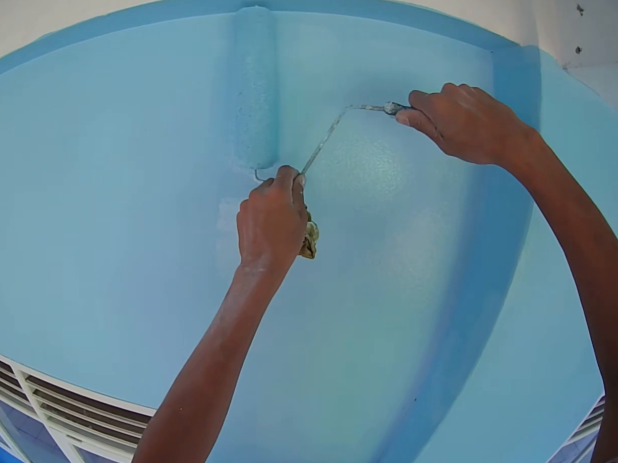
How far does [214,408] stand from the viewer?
0.27 meters

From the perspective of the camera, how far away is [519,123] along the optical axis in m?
0.23

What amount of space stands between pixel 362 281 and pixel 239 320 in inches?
11.40

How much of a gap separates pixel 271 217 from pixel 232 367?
16.6 cm

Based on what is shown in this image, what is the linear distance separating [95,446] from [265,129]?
4.025 ft

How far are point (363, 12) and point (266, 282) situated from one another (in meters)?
0.39

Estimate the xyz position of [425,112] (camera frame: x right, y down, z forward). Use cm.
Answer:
(12.9, -12.7, 30.0)

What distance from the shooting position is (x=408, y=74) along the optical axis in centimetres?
43.0

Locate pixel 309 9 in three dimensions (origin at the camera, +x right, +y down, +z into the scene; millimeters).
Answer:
(17, -311, 354)

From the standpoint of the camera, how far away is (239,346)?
0.29 m

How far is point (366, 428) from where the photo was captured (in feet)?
2.13

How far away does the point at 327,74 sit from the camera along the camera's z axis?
42.1 cm

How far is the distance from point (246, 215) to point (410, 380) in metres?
0.51

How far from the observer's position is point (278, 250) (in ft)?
1.08

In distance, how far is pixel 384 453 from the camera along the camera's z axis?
674 mm

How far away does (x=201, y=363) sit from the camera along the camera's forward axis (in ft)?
0.90

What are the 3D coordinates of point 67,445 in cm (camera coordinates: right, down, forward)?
(-95.9, 88.7, 74.9)

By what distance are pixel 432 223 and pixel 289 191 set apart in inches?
10.25
